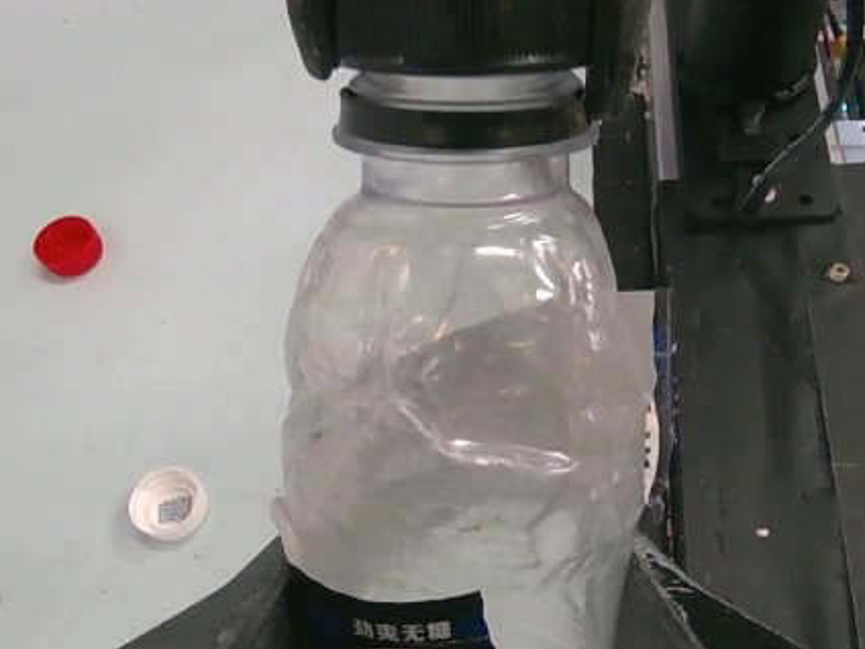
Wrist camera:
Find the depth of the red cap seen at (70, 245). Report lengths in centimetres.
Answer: 40.3 cm
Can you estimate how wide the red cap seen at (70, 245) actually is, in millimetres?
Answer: 32 mm
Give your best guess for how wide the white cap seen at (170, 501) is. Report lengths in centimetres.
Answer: 3.4 cm
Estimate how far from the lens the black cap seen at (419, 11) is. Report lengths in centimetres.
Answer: 8.3 cm
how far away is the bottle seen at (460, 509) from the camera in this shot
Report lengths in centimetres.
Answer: 9.9 cm
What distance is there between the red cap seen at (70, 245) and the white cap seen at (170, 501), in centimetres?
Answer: 15.9 cm
